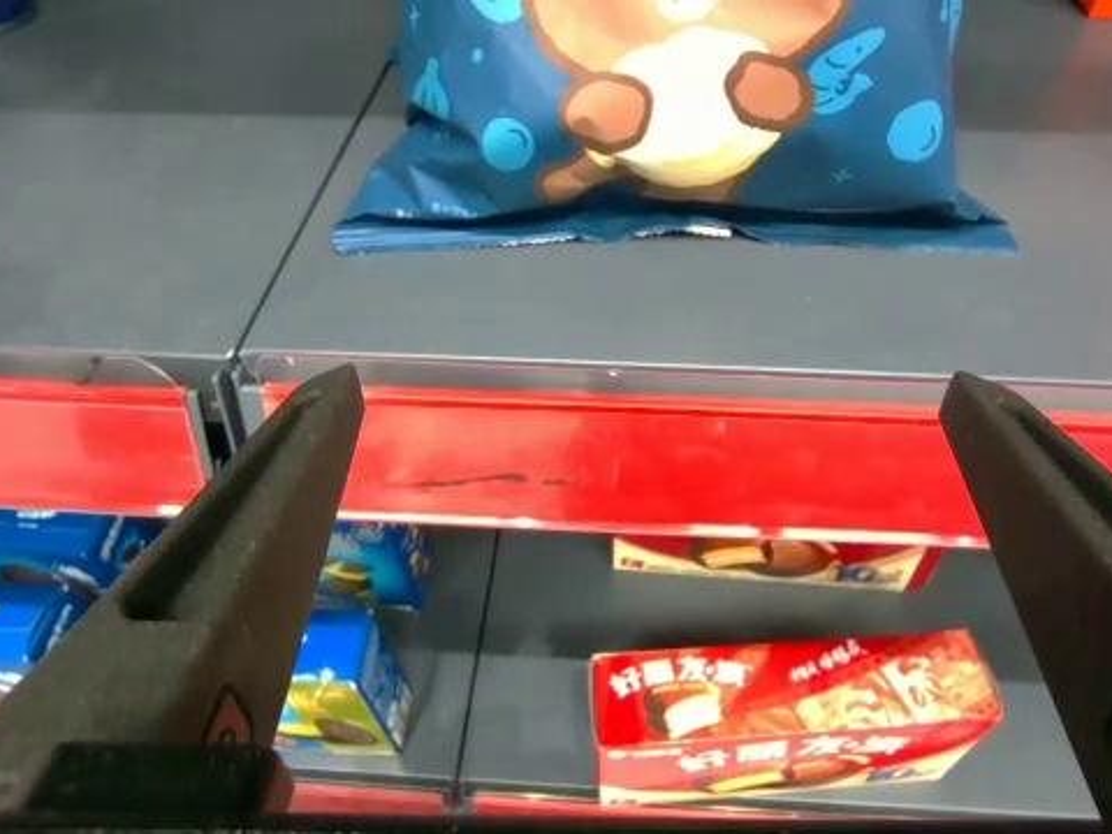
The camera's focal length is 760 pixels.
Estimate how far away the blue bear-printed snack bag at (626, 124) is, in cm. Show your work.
Real size ≈ 15.9 cm
Endpoints: (408, 126), (952, 122)
Size in pixels = √((952 − 408)² + (126 − 122)²) = 544 px
Distance = focal length × real size / size in pixels = 760 × 15.9 / 544 = 22.2 cm
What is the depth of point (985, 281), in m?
0.230
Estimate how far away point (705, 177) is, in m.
0.224
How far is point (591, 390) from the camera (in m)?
0.207
